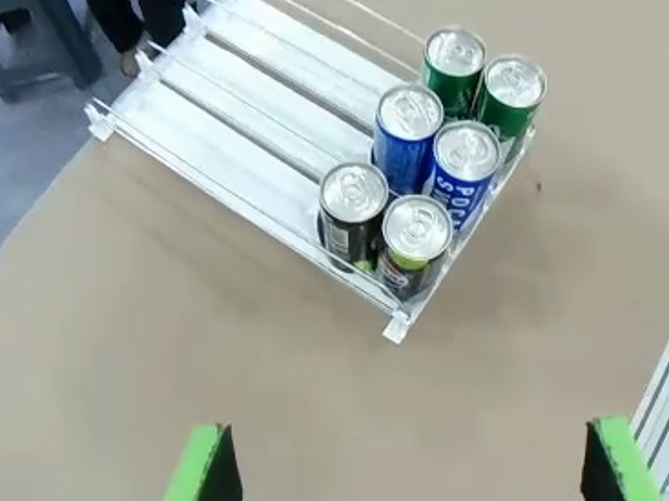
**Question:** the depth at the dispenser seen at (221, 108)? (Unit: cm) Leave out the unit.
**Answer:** 65.4

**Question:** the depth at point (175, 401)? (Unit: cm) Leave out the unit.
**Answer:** 55.8

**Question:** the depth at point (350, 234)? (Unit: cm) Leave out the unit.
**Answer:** 49.7

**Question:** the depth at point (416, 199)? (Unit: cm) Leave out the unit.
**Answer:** 48.5

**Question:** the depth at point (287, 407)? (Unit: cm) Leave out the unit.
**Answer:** 55.5

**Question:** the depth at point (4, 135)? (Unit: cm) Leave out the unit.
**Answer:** 169.5

